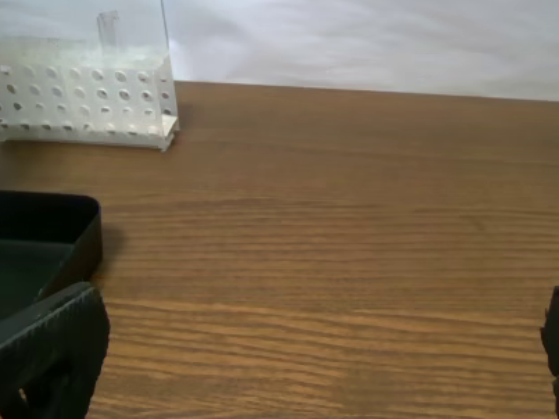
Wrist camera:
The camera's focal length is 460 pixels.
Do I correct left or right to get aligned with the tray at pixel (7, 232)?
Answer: left
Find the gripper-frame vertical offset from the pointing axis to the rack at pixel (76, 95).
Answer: down 0.070 meters
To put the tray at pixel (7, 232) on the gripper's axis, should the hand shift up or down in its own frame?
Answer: down
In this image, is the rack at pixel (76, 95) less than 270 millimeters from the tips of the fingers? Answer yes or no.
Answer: no
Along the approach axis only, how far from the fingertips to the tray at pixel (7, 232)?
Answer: ~0.207 meters
